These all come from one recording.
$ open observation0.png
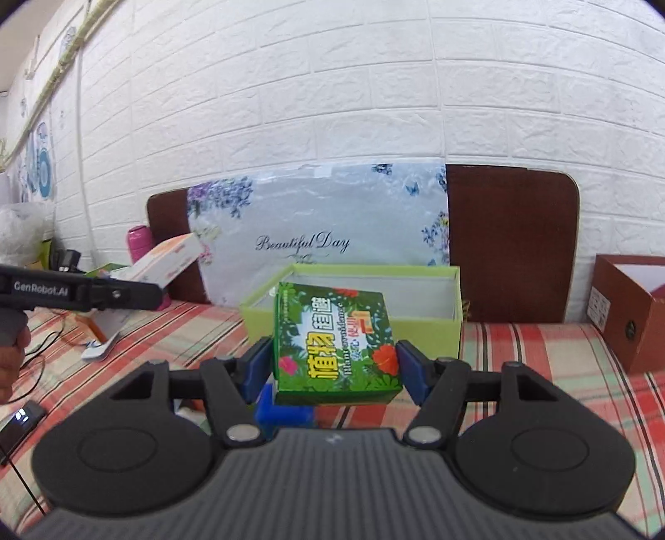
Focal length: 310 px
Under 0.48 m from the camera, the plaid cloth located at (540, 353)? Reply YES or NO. YES
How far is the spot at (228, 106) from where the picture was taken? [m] ~0.493 m
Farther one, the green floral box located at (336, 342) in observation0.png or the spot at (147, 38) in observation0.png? The spot at (147, 38) in observation0.png
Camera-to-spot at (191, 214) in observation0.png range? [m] ~0.566 m
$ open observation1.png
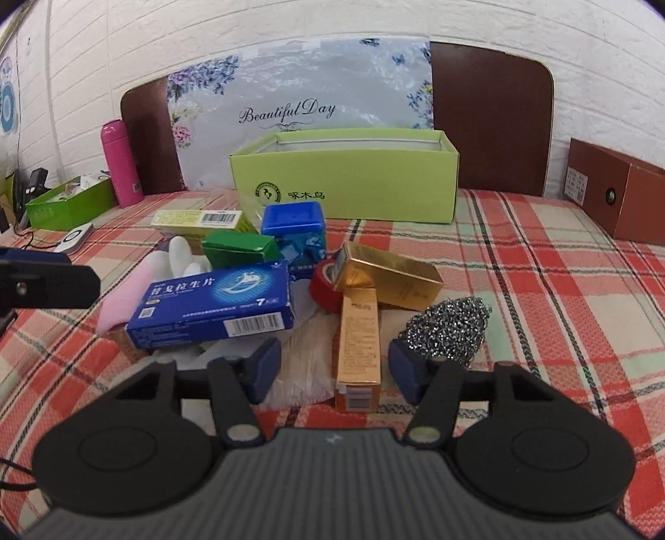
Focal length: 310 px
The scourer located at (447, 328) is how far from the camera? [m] ~0.171 m
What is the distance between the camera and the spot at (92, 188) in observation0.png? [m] ~0.711 m
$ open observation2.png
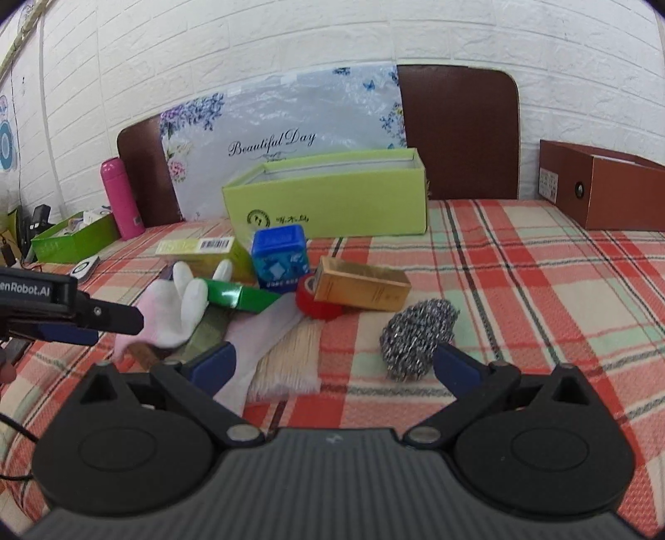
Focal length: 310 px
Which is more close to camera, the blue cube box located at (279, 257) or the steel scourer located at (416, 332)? The steel scourer
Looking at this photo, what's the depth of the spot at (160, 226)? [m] ~0.616 m
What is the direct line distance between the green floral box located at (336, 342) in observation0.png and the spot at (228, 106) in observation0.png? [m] ~0.533 m
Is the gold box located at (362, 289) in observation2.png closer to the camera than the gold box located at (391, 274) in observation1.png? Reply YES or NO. NO
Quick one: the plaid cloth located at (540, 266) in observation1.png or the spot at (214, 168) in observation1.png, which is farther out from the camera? The spot at (214, 168) in observation1.png
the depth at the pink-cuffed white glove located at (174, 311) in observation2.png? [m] ~0.251 m
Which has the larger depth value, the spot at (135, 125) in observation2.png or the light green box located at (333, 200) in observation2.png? The spot at (135, 125) in observation2.png
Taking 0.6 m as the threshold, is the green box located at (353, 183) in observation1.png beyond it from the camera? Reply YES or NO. NO
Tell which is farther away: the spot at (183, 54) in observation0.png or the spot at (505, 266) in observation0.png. The spot at (183, 54) in observation0.png
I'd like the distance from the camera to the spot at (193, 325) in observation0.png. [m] ~0.536 m
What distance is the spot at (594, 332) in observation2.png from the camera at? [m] ~0.196 m
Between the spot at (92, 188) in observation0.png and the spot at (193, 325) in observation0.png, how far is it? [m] ~0.620 m
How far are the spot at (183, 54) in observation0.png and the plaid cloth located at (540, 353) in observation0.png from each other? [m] ~0.838 m
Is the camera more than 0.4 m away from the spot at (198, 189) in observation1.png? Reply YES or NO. YES
